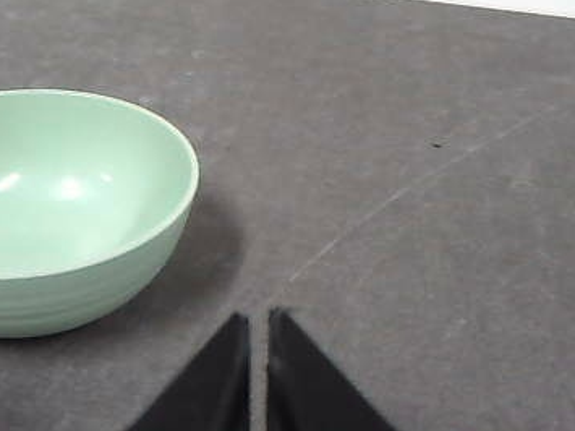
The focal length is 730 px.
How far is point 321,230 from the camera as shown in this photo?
374mm

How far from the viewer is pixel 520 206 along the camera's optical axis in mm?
415

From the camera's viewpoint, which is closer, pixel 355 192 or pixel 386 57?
pixel 355 192

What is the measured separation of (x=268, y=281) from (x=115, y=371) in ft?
0.273

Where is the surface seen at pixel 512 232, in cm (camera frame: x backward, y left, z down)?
(-39.2, -11.8, 0.8)

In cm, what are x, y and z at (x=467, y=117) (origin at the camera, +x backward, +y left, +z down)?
(-50.1, -12.2, -6.7)

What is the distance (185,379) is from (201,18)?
0.535 metres

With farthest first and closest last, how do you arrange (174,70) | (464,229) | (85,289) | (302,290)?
(174,70) > (464,229) > (302,290) > (85,289)

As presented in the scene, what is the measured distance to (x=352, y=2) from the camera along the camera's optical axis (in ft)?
2.225

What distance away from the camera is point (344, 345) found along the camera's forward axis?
30.9cm

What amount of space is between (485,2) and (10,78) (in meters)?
0.448

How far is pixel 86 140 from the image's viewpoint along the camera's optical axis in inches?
13.76

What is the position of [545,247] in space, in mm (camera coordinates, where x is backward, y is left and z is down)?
(-385, -132, 16)

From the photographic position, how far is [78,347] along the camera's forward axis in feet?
0.958

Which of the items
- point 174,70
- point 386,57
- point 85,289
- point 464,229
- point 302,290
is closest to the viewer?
point 85,289

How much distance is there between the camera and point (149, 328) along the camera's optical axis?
0.305 metres

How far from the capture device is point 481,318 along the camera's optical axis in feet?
1.095

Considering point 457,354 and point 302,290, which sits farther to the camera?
point 302,290

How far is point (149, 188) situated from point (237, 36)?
27.7 centimetres

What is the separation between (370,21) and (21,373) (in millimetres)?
463

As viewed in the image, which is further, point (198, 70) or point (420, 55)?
point (420, 55)

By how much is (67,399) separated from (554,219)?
0.891ft

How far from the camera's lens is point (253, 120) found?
1.514 ft
